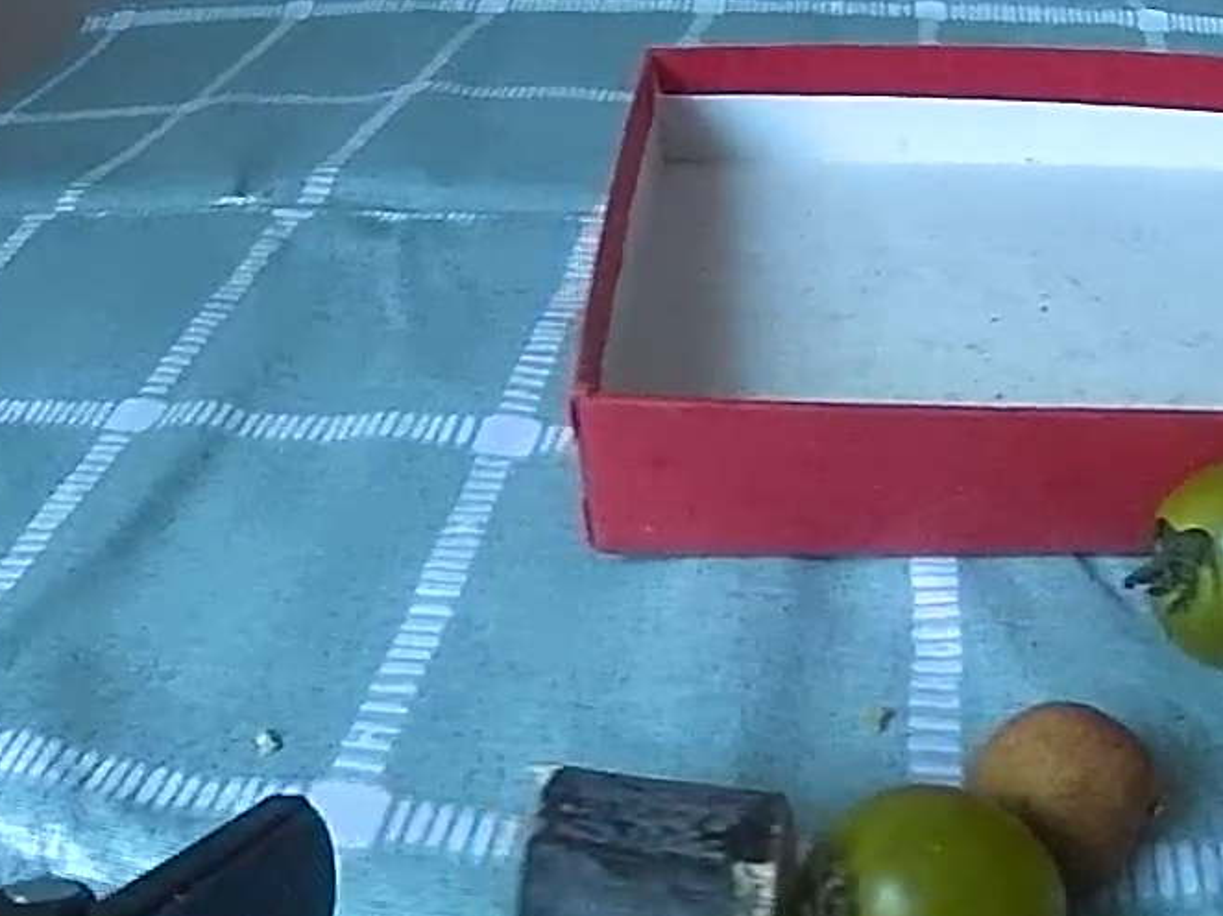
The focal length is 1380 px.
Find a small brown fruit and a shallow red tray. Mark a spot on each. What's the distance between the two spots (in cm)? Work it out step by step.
Small brown fruit: pixel (1066, 769), depth ≈ 18.0 cm
Shallow red tray: pixel (924, 488), depth ≈ 23.8 cm
Gap across the image ≈ 4.0 cm
Depth gap = 23.8 - 18.0 = 5.8 cm
Straight-line distance = sqrt(gap across the image^2 + depth gap^2) = sqrt(4.0^2 + 5.8^2) = 7.0 cm
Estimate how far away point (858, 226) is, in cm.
36.0
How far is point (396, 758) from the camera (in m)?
0.210
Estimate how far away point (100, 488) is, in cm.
26.8
